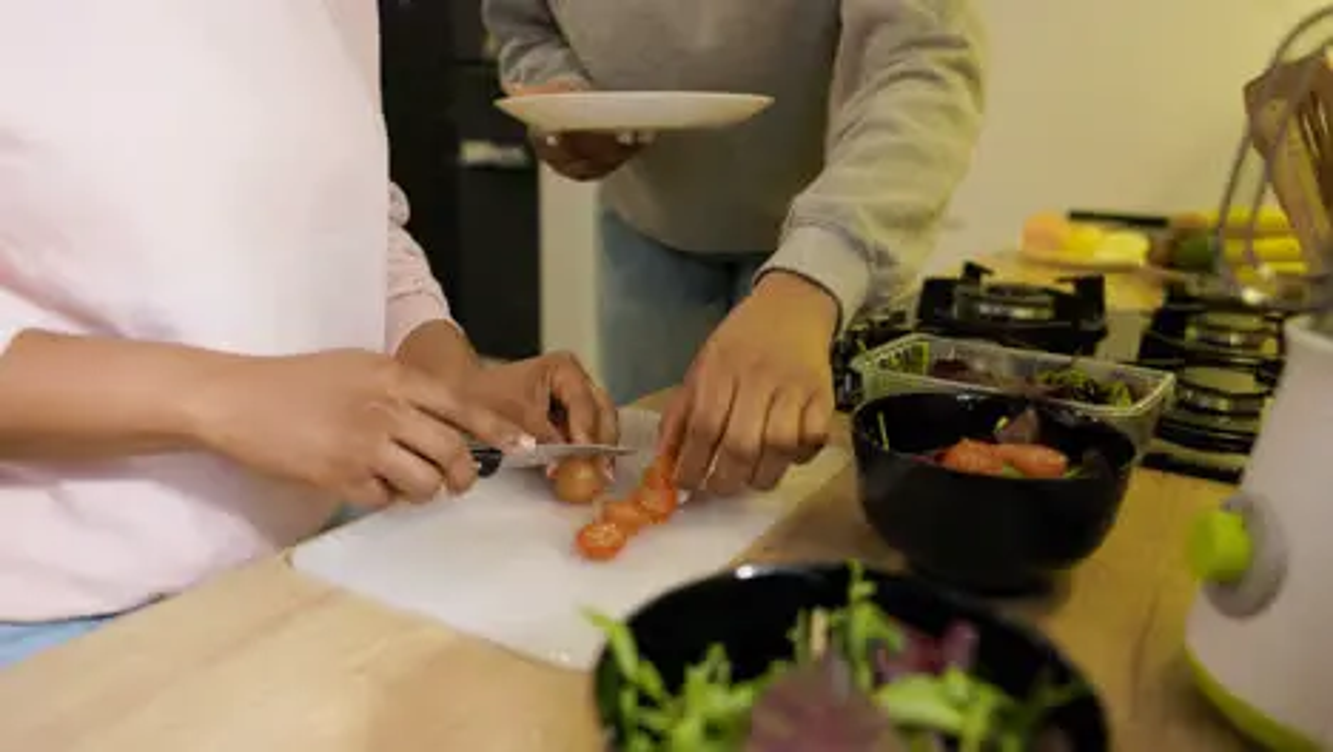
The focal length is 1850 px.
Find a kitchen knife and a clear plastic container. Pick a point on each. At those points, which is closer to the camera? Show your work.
Kitchen knife: at (536, 457), depth ≈ 113.3 cm
Clear plastic container: at (1012, 366), depth ≈ 128.3 cm
Comparison: 113.3 < 128.3
Closer: kitchen knife
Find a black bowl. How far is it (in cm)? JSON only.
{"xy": [984, 505], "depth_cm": 96.3}
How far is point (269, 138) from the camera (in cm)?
116.0
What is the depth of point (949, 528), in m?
0.98
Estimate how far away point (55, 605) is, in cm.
105.7
